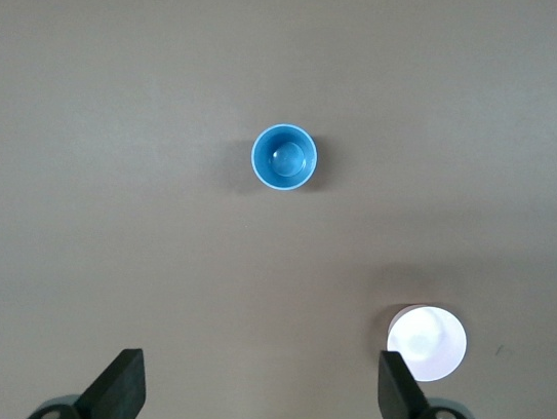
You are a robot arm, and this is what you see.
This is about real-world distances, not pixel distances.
the spot at pixel [88, 195] ↔ the spot at pixel [255, 149] distance: 28.7cm
the spot at pixel [79, 398] ↔ the spot at pixel [546, 239] distance: 68.7cm
the spot at pixel [498, 253] ↔ the spot at pixel [200, 327] distance: 49.1cm
